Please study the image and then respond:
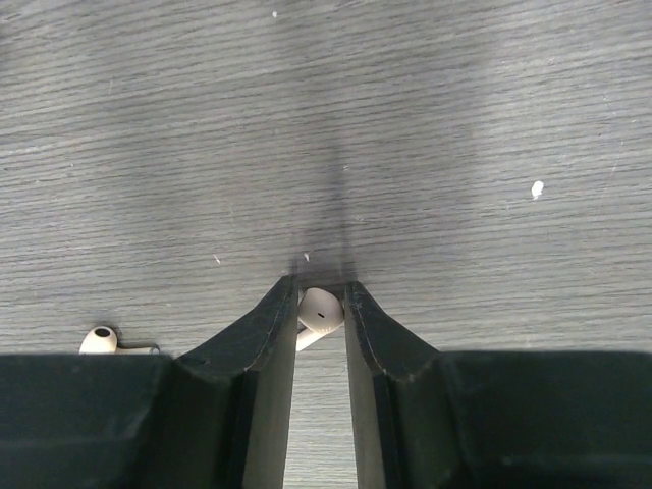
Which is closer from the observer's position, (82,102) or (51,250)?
(82,102)

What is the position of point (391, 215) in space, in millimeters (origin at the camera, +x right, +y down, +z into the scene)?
(22, -10, 135)

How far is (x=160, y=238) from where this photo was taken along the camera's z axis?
15.0cm

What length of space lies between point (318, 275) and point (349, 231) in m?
0.02

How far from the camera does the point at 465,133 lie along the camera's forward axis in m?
0.12

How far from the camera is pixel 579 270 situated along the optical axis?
0.449ft

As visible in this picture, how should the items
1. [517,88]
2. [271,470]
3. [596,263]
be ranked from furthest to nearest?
[596,263], [517,88], [271,470]

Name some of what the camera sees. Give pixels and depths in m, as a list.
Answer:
- cream-white earbud [322,311]: 0.149 m

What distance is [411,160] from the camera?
0.13 metres

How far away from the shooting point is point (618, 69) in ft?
0.36

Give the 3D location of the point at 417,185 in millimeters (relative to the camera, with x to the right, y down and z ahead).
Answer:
(29, -19, 130)

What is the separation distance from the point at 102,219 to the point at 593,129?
0.17 metres

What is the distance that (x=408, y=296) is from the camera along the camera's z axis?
5.86 inches

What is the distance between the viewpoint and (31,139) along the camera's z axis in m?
0.14

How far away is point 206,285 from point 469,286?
3.93 inches

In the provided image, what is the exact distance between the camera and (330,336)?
0.529 ft

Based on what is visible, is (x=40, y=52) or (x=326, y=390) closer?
(x=40, y=52)

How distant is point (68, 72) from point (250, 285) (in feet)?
0.30
